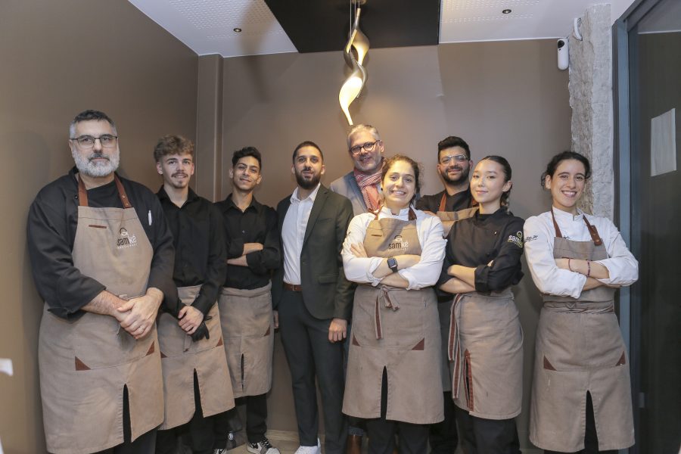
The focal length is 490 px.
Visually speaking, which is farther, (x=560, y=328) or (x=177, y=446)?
(x=177, y=446)

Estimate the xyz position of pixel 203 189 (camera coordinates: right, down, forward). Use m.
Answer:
(-1.02, -0.28, 3.60)

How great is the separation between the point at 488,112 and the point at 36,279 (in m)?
2.83

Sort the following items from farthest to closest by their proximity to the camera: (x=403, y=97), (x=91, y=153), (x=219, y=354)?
(x=403, y=97) → (x=219, y=354) → (x=91, y=153)

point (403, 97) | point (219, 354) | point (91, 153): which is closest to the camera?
point (91, 153)

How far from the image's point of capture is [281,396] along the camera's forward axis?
3.40m

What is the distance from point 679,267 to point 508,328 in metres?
0.86

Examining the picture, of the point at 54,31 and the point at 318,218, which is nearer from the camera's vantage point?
the point at 54,31

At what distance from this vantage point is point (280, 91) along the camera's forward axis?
142 inches

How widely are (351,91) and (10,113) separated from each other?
166cm

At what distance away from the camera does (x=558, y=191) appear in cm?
239

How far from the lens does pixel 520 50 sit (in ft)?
10.9

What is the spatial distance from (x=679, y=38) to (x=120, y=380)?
3.01m

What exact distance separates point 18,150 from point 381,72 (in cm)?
231

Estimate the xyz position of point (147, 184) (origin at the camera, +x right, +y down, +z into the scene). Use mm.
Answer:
(-1212, -269, 3053)

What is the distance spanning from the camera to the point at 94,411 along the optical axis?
2.04 meters

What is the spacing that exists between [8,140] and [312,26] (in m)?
1.84

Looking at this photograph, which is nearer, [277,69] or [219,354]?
[219,354]

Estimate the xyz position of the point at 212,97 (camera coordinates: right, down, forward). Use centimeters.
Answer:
(-96, -97, 362)

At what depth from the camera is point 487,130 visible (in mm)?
3336

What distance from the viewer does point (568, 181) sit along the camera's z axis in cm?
236

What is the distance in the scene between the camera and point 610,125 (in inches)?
112

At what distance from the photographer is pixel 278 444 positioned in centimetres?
326
